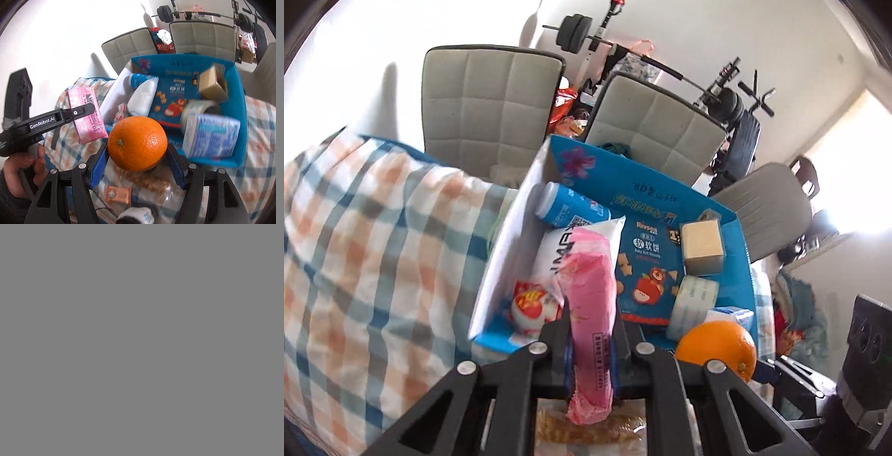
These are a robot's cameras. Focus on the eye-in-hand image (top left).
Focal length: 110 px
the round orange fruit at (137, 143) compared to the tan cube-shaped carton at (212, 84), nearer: round orange fruit
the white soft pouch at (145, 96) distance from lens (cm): 24.7
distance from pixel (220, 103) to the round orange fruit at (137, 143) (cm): 23.7
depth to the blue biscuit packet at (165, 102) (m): 0.248
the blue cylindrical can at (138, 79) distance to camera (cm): 28.3
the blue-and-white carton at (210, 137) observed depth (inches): 4.5
